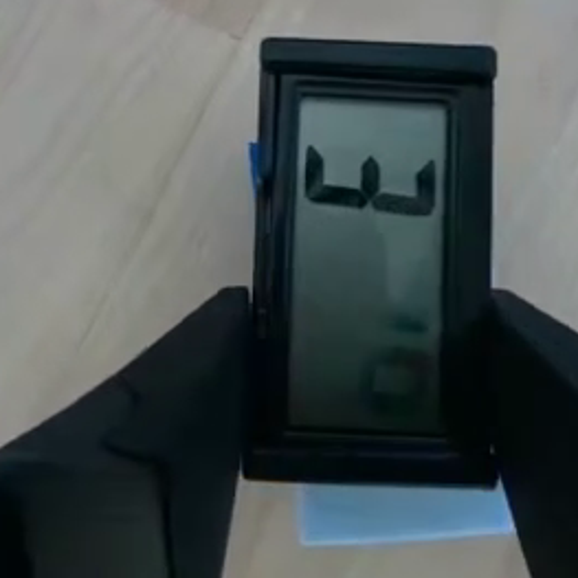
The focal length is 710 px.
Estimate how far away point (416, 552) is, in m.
0.141
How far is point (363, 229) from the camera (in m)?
0.102
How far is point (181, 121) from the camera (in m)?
0.150
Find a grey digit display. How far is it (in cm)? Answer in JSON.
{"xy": [372, 157], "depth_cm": 10.4}
